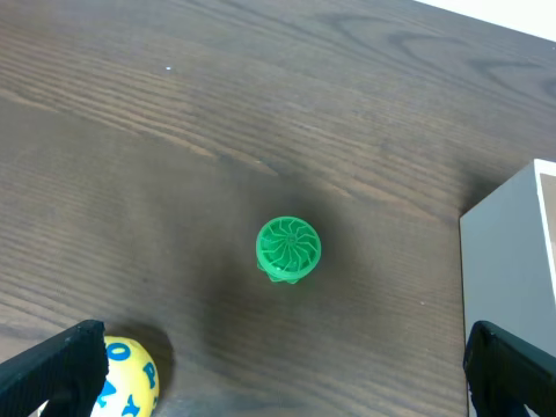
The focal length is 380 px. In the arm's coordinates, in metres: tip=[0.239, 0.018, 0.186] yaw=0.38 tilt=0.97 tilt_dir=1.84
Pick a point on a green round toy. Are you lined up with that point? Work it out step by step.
Green round toy: pixel (290, 244)
Spot straight below the gripper: (237, 389)
Error right in the picture ≈ 0.034 m
Error up in the picture ≈ 0.103 m
Picture right, in the arm's axes = (cos(yaw), sin(yaw)) = (cos(0.38), sin(0.38)) = (0.929, 0.371)
Picture up, in the arm's axes = (-sin(yaw), cos(yaw)) = (-0.371, 0.929)
Move = error right × picture right + error up × picture up = 0.034 × (0.929, 0.371) + 0.103 × (-0.371, 0.929) = (-0.007, 0.108) m
New position = tip + move = (0.239, 0.018) + (-0.007, 0.108) = (0.232, 0.126) m
Length of the move = √((-0.007)² + 0.108²) = 0.108 m
Lined up (within 0.02 m)? 0.108 ≥ 0.02, so no
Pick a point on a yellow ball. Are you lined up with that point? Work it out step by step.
Yellow ball: pixel (130, 394)
Spot straight below the gripper: (237, 389)
Error right in the picture ≈ -0.062 m
Error up in the picture ≈ -0.007 m
Picture right, in the arm's axes = (cos(yaw), sin(yaw)) = (cos(0.38), sin(0.38)) = (0.929, 0.371)
Picture up, in the arm's axes = (-sin(yaw), cos(yaw)) = (-0.371, 0.929)
Move = error right × picture right + error up × picture up = -0.062 × (0.929, 0.371) + (-0.007) × (-0.371, 0.929) = (-0.055, -0.030) m
New position = tip + move = (0.239, 0.018) + (-0.055, -0.030) = (0.184, -0.012) m
Length of the move = √((-0.055)² + (-0.030)²) = 0.063 m
Lined up (within 0.02 m)? 0.063 ≥ 0.02, so no
